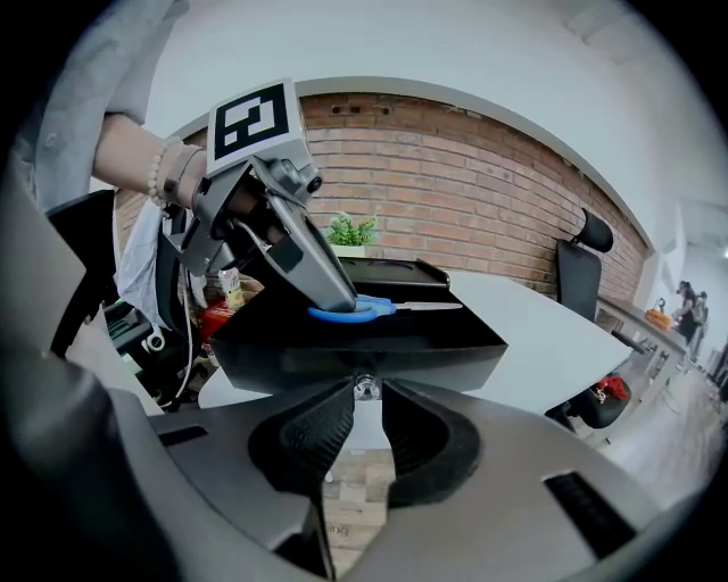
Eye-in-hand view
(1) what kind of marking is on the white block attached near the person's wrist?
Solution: a black and white square marker pattern
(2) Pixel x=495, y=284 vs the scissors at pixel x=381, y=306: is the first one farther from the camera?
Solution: Yes
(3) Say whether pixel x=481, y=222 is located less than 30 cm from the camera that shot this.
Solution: No
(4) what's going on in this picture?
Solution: a fisheye view shows a person's arm with a gripper device at a pair of blue-handled scissors on a black box, on a white table in a room with a brick wall, with another gripper's jaws in the foreground.
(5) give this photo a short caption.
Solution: a hand-held gripper reaches for blue-handled scissors on a black box.
